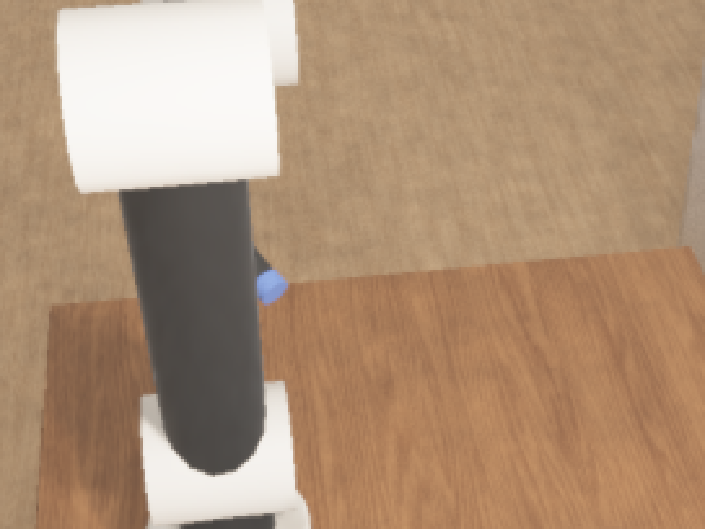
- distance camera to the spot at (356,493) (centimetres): 135
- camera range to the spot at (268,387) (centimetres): 122
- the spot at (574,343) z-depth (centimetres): 151
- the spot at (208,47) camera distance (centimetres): 84
